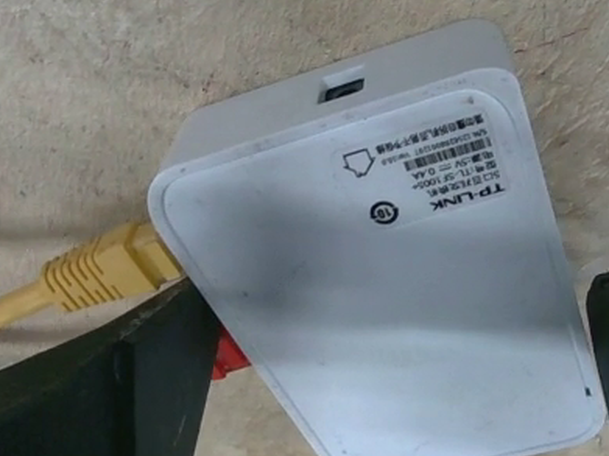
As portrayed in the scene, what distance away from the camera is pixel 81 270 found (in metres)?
0.141

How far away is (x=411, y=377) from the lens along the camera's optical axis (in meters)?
0.142

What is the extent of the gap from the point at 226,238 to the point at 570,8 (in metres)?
0.075

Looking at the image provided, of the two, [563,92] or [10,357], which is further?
[10,357]

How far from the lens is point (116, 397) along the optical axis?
10.3 cm

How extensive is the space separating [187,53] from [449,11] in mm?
49

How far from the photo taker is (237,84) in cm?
13.4

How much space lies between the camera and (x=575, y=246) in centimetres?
14.9

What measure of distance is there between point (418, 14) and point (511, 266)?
49 mm

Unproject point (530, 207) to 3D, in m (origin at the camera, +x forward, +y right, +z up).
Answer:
(0.114, 0.039, 0.004)

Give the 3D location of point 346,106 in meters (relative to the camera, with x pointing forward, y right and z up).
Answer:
(0.110, 0.007, 0.020)

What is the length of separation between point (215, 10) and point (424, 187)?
0.050 m

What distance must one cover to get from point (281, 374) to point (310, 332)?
14 mm

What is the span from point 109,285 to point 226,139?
0.143 ft

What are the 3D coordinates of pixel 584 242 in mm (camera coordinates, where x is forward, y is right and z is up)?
(147, 64, -3)

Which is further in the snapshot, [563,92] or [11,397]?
[563,92]

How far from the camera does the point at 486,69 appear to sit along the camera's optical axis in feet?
0.333

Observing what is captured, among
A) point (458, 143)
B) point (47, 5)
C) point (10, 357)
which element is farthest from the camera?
point (10, 357)

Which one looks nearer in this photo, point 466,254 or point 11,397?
point 11,397

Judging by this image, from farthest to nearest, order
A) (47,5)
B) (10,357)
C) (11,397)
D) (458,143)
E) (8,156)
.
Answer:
1. (10,357)
2. (8,156)
3. (47,5)
4. (458,143)
5. (11,397)

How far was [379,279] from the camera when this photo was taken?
127 millimetres

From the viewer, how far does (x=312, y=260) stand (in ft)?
0.410

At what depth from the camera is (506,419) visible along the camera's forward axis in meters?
0.148
